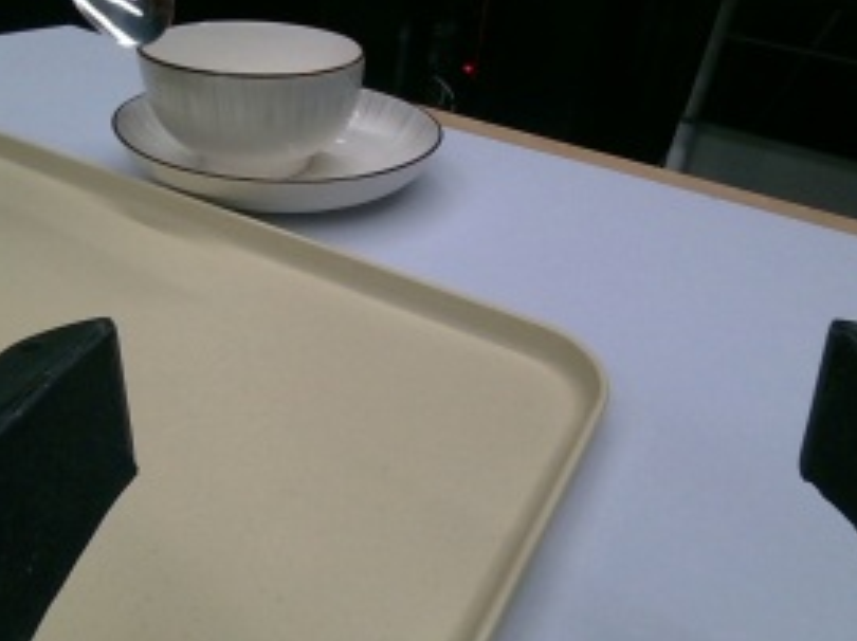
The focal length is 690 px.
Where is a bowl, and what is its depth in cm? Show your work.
Pixel: (252, 84)
Edge pixels: (147, 99), (353, 99)
Span in the image = 353 - 147 = 206 px
Actual span ≈ 10.0 cm
Depth = focal length × actual span / span in the image = 690 × 10.0 / 206 = 33.5 cm
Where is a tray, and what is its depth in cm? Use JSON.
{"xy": [366, 414], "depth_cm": 22.9}
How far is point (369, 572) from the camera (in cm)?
17.9
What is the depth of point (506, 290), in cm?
30.7
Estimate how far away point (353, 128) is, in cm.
42.8
